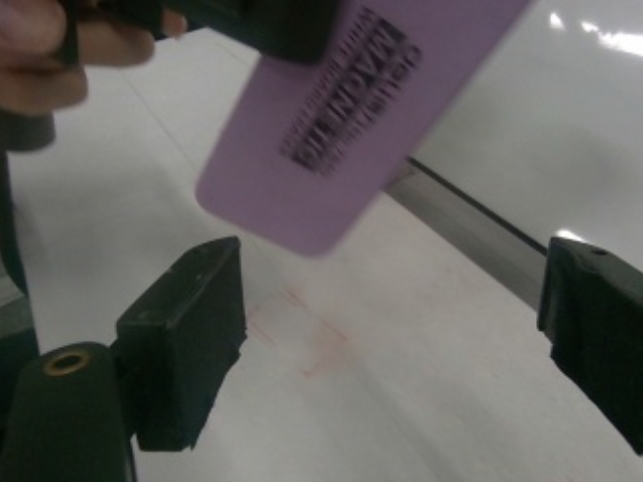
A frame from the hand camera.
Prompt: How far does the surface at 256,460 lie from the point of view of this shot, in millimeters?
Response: It's about 160 millimeters away.

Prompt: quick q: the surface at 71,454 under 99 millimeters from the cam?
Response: yes

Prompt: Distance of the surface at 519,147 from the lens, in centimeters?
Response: 18.3 centimeters.

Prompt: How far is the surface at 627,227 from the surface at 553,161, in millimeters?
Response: Just about 39 millimeters.

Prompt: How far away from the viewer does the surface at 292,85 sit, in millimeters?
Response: 112 millimeters or so.

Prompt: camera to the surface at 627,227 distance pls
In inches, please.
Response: Its depth is about 5.9 inches.

